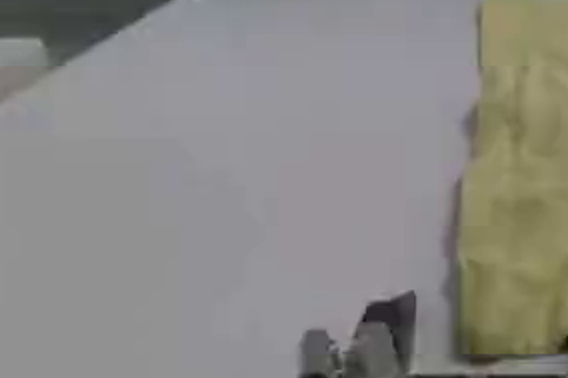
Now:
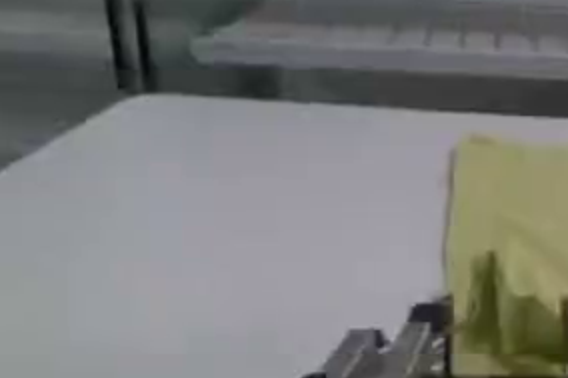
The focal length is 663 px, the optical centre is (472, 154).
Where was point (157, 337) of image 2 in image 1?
[264, 120]
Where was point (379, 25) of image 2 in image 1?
out of view
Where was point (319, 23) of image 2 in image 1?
out of view
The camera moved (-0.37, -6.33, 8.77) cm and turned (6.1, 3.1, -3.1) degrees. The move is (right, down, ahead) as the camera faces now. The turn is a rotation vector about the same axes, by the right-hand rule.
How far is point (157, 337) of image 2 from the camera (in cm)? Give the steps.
In image 1: (264, 120)
Lens distortion: small
With the camera's turn undone = (264, 120) rotated by (-6.1, -3.1, 3.1) degrees = (224, 178)
Disparity in y = 178 − 337 = -159 px
Pixels from centre = 178 − 154 = 24 px
Depth = (focal length × move down − pixels from centre × move ahead) ÷ disparity = (663 × (-6.33) − 24 × 8.77) ÷ (-159) = (-4196.79 − 210.48) ÷ (-159) = -4407.27 ÷ (-159) = 27.7 cm
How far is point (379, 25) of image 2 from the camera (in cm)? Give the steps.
In image 1: out of view, so can't triangulate
Depth ≈ 116.3 cm
